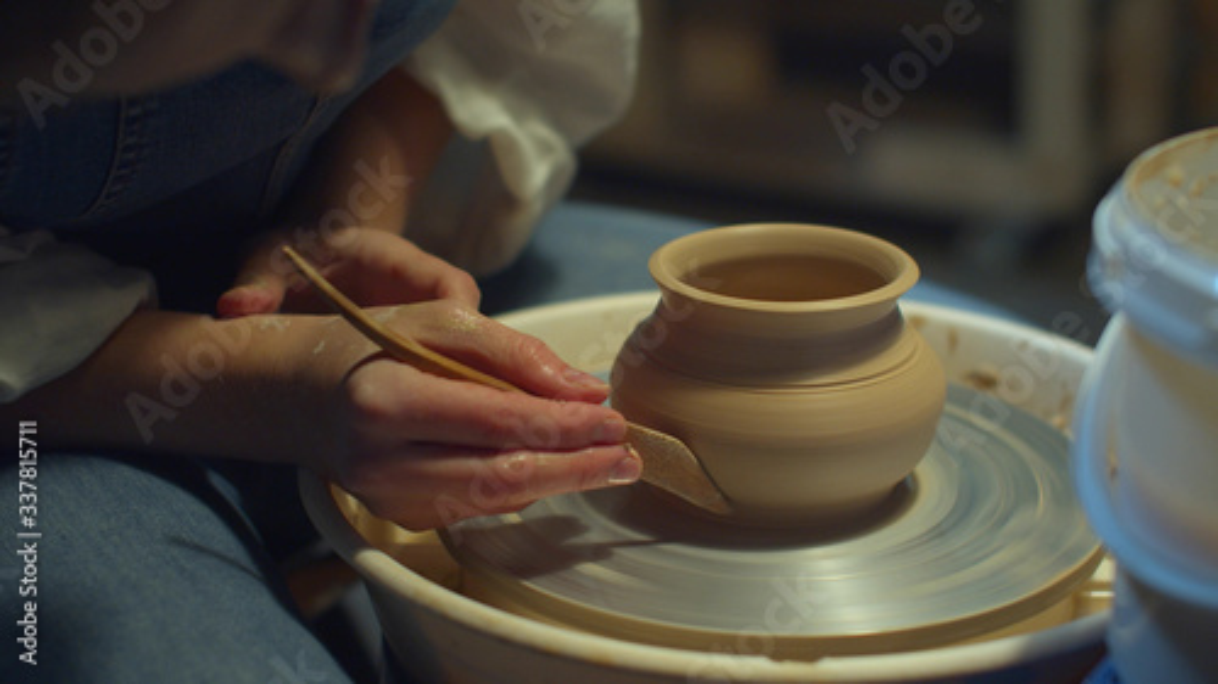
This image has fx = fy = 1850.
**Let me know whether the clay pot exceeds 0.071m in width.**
yes

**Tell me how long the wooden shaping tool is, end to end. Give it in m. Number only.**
0.192

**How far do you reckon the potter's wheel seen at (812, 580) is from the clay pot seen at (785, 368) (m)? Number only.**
0.079

